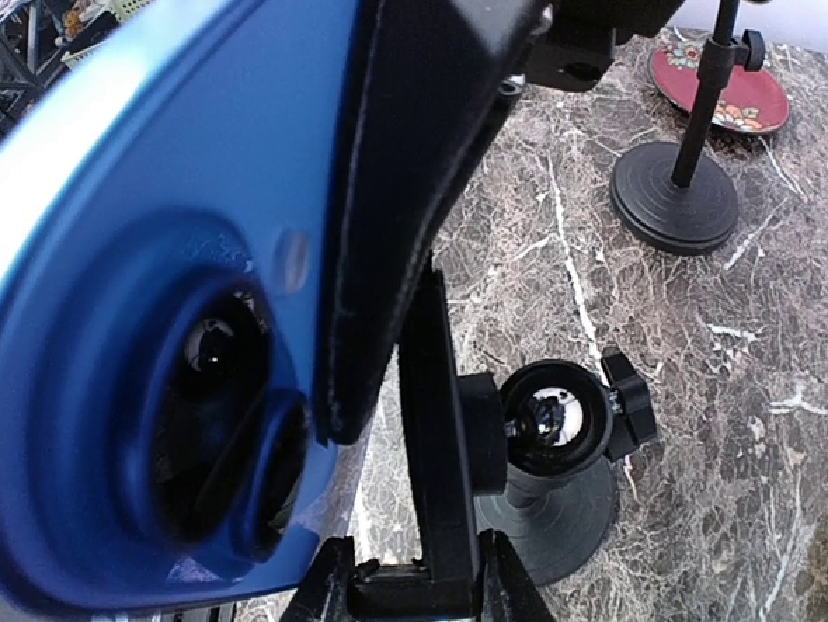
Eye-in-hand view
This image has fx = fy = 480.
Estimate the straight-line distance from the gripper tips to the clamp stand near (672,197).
About 34cm.
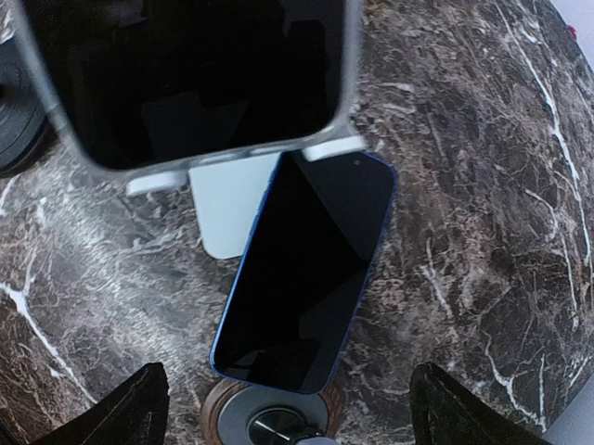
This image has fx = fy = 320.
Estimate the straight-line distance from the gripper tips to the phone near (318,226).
About 10cm.
